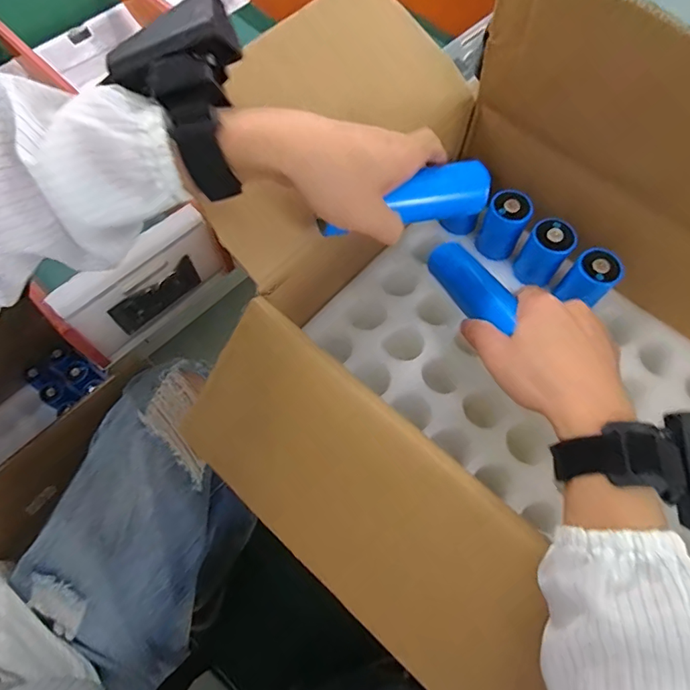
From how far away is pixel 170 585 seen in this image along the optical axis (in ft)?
1.831

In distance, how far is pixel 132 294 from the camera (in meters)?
0.497

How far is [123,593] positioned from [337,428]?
14.51 inches

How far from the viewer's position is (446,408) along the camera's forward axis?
446 millimetres

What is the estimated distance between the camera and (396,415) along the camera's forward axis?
337 mm

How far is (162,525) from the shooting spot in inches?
21.95

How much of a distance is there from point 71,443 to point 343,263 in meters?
0.450

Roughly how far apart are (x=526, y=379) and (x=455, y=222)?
9.78 inches

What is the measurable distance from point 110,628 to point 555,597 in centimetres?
46.5

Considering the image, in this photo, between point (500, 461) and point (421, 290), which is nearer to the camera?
point (500, 461)

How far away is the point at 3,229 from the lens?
25.1 cm

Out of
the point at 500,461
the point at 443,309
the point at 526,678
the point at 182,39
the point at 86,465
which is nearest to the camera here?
the point at 182,39

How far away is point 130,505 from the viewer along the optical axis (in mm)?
544

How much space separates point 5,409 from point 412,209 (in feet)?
2.810

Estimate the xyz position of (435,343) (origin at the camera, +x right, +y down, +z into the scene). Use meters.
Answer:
(0.089, -0.001, 0.469)

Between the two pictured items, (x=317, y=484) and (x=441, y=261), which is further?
(x=441, y=261)

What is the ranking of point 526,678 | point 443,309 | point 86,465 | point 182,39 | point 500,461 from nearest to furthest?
1. point 182,39
2. point 526,678
3. point 500,461
4. point 443,309
5. point 86,465

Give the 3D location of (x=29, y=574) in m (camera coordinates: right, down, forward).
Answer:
(-0.330, 0.240, 0.502)

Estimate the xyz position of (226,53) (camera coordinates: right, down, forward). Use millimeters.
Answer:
(-66, -162, 266)

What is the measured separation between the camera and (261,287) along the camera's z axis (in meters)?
0.365

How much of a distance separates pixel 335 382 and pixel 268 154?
157mm

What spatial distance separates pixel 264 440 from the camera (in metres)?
0.352

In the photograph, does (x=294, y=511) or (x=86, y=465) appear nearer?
(x=294, y=511)
